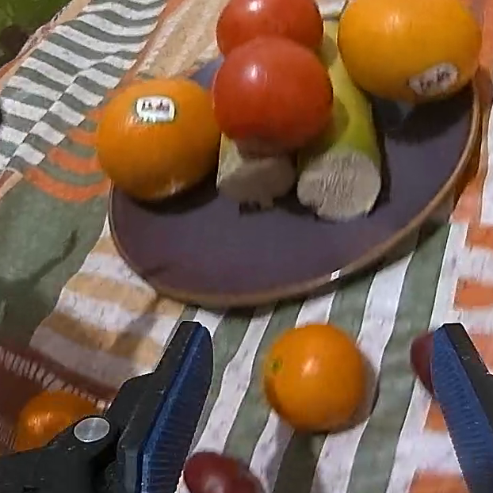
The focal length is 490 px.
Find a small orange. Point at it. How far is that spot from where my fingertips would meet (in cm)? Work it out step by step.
Where the fingertips would meet: at (322, 351), depth ≈ 12.9 cm
Small orange: at (312, 368), depth ≈ 14.0 cm
Forward = object depth - fingertip depth = 14.0 - 12.9 = 1.1 cm
Right of the fingertips ≈ -0.3 cm
Down from the fingertips ≈ 0.8 cm
Straight-line distance = √(forward² + right² + down²) = √(1.1² + (-0.3)² + 0.8²) = 1.4 cm
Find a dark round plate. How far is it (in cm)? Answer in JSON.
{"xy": [202, 250], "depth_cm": 21.8}
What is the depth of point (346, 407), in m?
0.14
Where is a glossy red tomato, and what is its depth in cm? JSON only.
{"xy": [273, 7], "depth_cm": 19.5}
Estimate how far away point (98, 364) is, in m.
0.19
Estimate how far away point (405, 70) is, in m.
0.18
